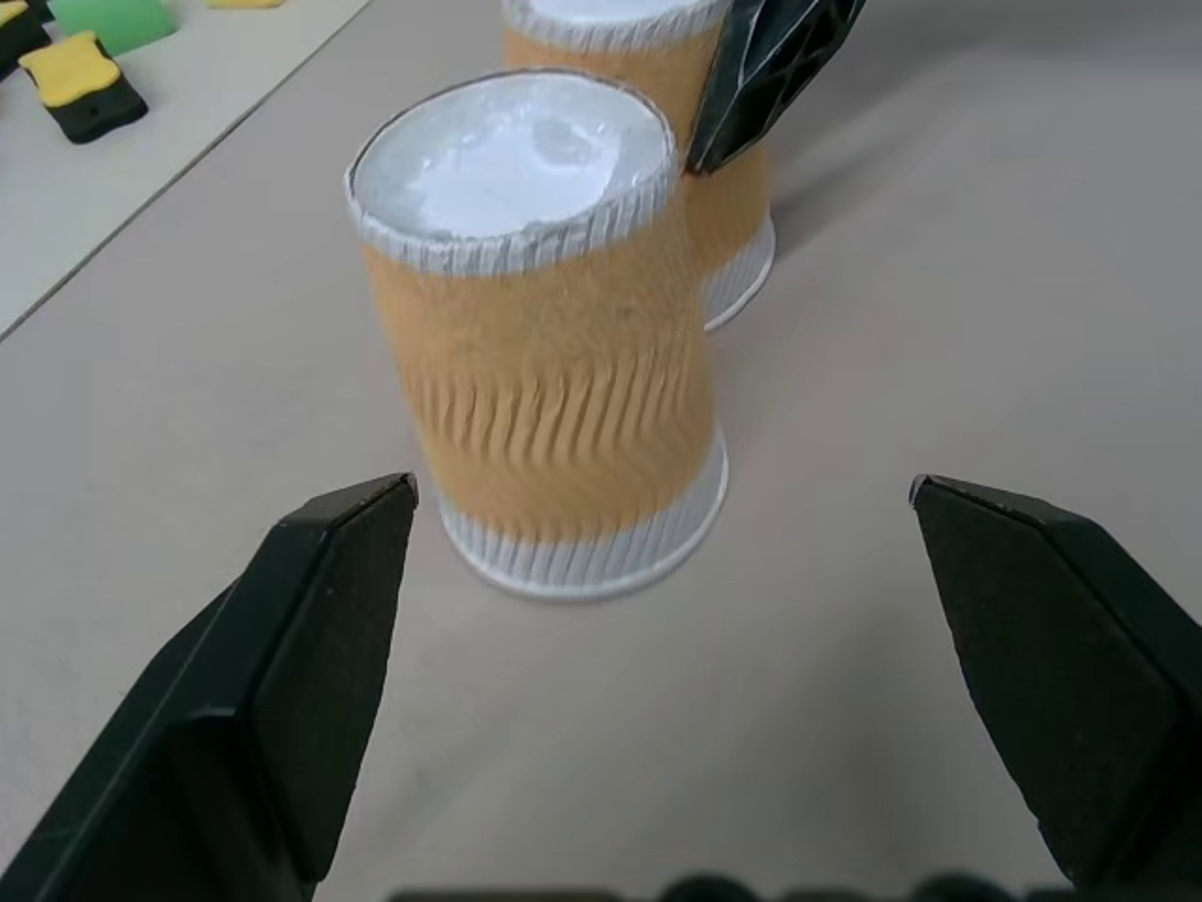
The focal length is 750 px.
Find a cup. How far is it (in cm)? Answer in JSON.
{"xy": [515, 202], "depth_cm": 11.9}
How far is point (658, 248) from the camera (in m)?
0.124
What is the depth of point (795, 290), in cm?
21.3
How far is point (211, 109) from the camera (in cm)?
33.4
